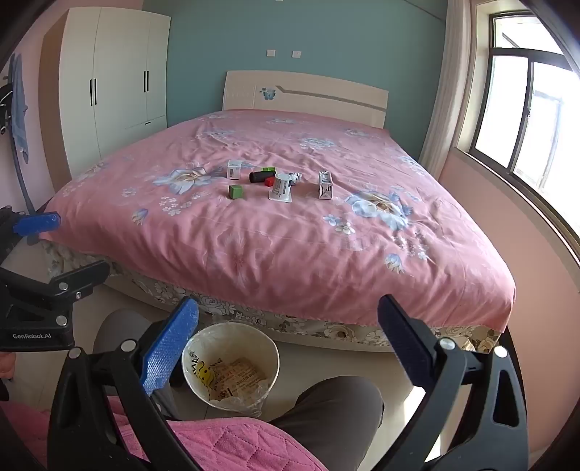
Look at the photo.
Is the point at <368, 300> in front of the point at <107, 175>, as seen from the camera? True or false?
Answer:
true
Estimate how far the point at <107, 175> lies from the point at <394, 142> in the physical scene. Report lengths in m.
Answer:
2.02m
Which is closer to the camera if you compare the point at <318, 91> and the point at <420, 302>?
Answer:
the point at <420, 302>
Can you tell how far the point at <394, 142> is from the camera, in m?
Answer:
1.65m
How much is the distance from the point at <318, 91> to the point at <368, 300>, in m?
Answer:
2.28m
How long would a straight line from the point at <433, 104> to the point at <420, 302> be, in m?
Answer:
2.51m
Find the depth of the point at <257, 105>. Report lengths in m.
Answer:
2.13m
I want to know how far the point at <433, 104> is from the camera. Report lengths in m.
Answer:
1.77m
